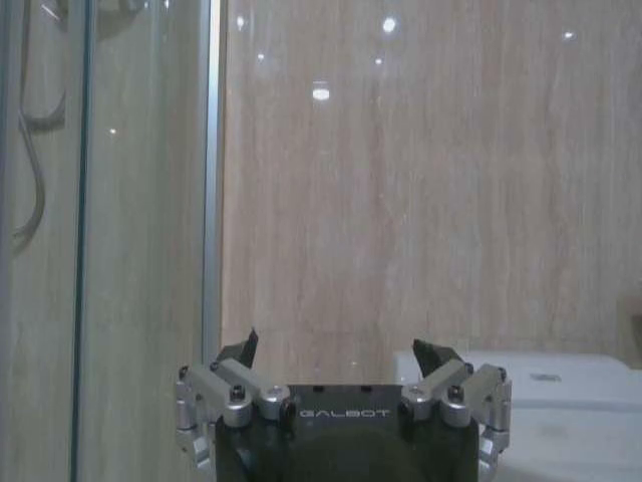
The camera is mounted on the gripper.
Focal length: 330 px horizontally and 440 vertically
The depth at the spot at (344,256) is 685 mm.
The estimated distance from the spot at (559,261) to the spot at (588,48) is 361 mm.
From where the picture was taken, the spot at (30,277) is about 715 mm away.
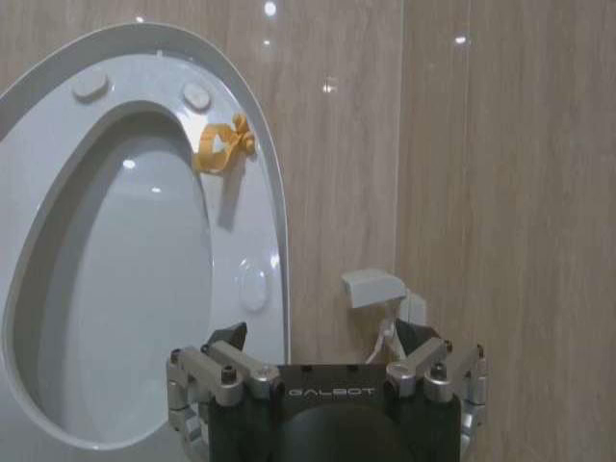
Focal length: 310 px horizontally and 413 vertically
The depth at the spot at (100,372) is 372 mm.
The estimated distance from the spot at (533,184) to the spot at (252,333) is 375 mm.
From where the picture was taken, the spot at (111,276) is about 394 mm away.
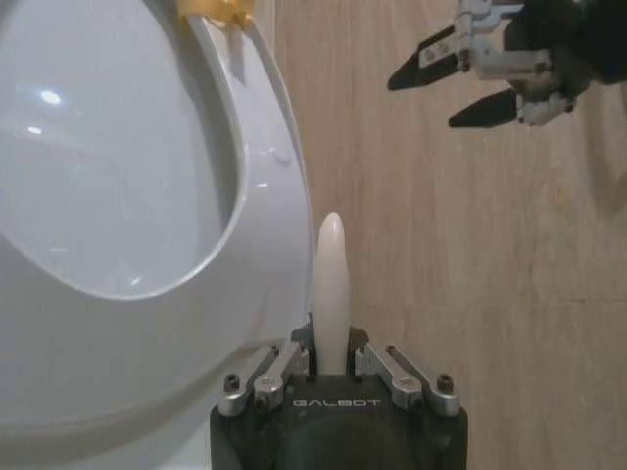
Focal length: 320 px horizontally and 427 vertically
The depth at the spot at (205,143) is 361 mm.
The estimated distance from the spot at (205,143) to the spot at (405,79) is 226 mm.
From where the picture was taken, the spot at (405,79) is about 247 mm away.
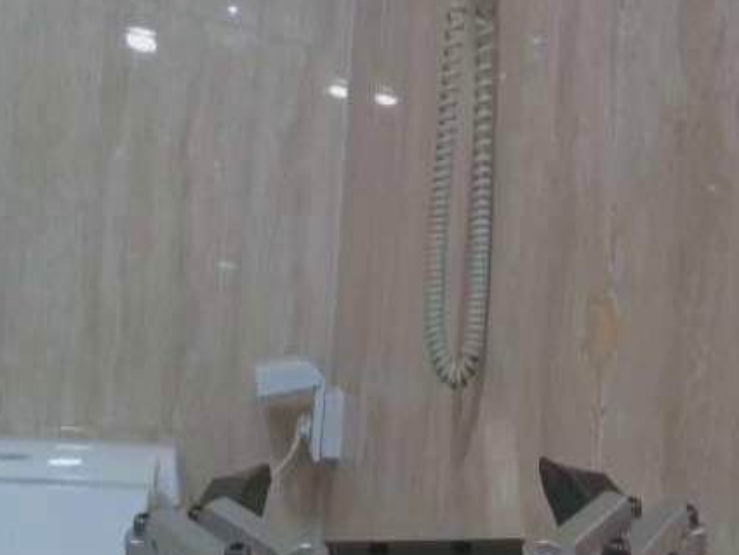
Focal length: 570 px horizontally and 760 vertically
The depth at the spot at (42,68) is 966 mm.
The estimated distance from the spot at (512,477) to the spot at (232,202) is 730 mm.
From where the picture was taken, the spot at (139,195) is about 981 mm away.
